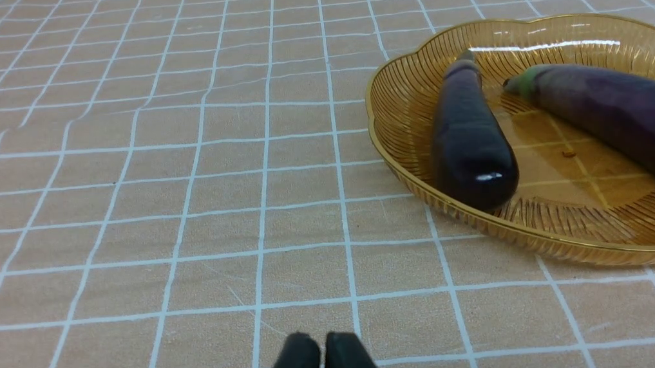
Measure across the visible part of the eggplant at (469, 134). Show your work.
Physical size ≈ 3.8 cm
Edges: (431, 151), (498, 123)
Size in pixels = √((498 - 431)² + (151 - 123)²) = 73 px
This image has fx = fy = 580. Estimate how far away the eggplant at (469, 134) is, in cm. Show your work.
Depth = focal length × physical size / size in pixels = 580 × 3.8 / 73 = 30.2 cm
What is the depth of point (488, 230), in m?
0.280
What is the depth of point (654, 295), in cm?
27.1
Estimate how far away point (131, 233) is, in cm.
33.4
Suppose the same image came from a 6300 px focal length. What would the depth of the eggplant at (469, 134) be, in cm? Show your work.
Depth = focal length × physical size / size in pixels = 6300 × 3.8 / 73 = 327.9 cm
